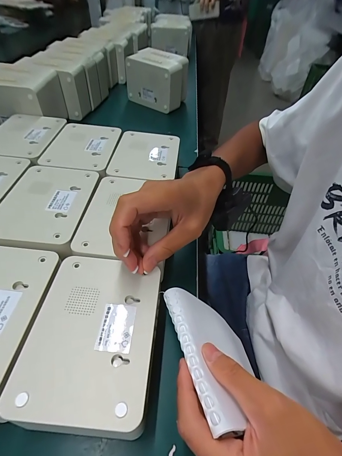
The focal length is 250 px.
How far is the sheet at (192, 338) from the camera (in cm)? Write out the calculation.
Edge pixels: (183, 289), (234, 436)
Real span ≈ 13.7 cm
Apparent span = √((234 − 183)² + (436 − 289)²) = 156 px
Depth = focal length × real span ÷ apparent span = 250 × 13.7 ÷ 156 = 22.0 cm
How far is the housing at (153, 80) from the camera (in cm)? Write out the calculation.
Edge pixels: (156, 49), (157, 110)
Real span ≈ 16.7 cm
Apparent span = √((157 − 156)² + (110 − 49)²) = 61 px
Depth = focal length × real span ÷ apparent span = 250 × 16.7 ÷ 61 = 68.4 cm
